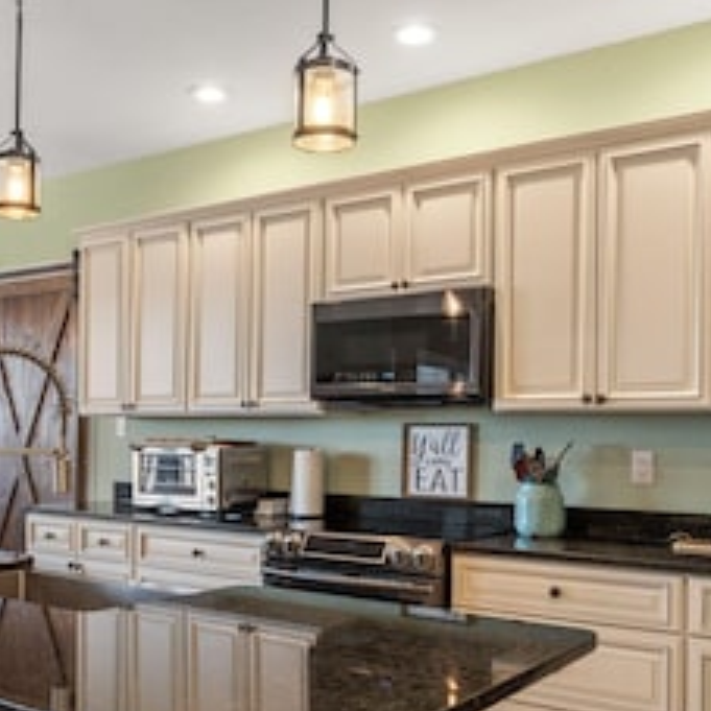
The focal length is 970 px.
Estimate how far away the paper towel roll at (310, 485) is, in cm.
425.8
